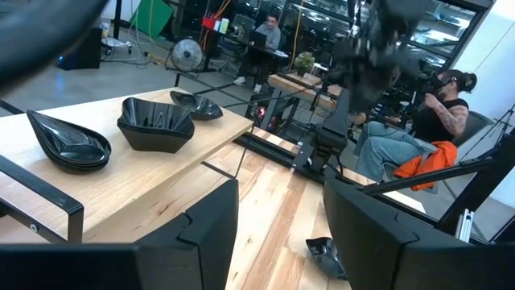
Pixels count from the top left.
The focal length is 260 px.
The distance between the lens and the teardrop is twenty-six centimetres.
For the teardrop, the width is seven centimetres.
